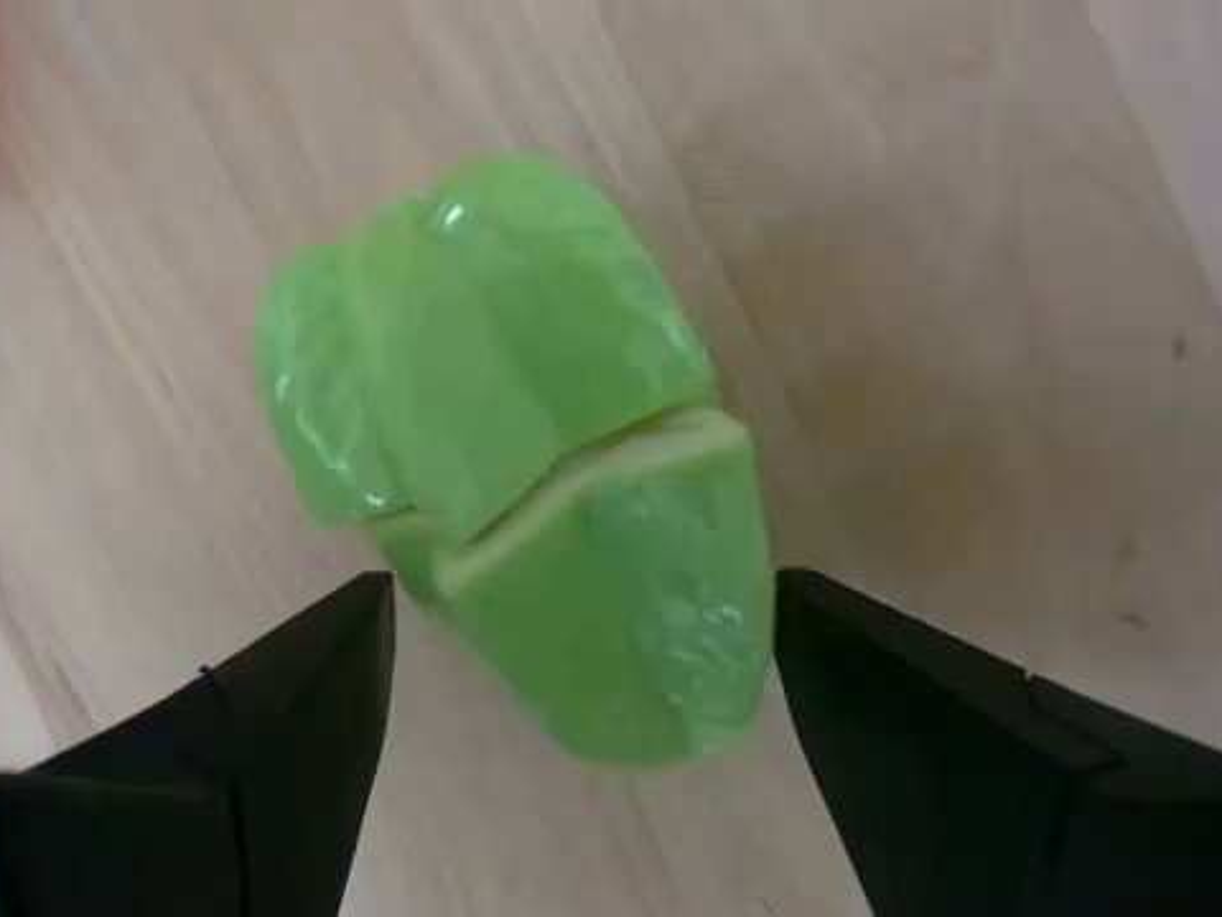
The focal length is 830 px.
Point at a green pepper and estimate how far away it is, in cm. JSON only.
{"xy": [512, 447], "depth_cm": 8.4}
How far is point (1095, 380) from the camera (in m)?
0.10
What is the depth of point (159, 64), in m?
0.12
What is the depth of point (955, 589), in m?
0.11
